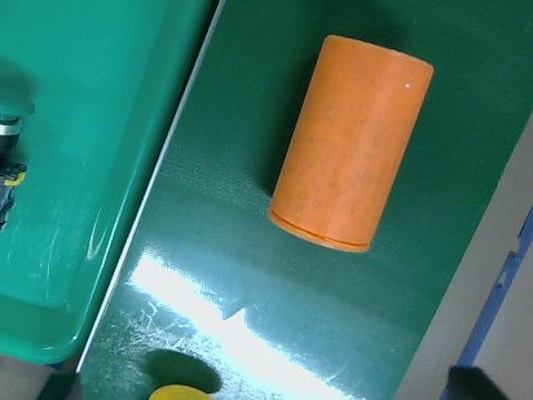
Suppose the photo fades out column by column, beginning on the right. Is the orange cylinder at (366, 89) gone before the middle of the picture?
yes
From the wrist camera's view, which side of the orange cylinder at (366, 89) faces toward the gripper: left or right?
left
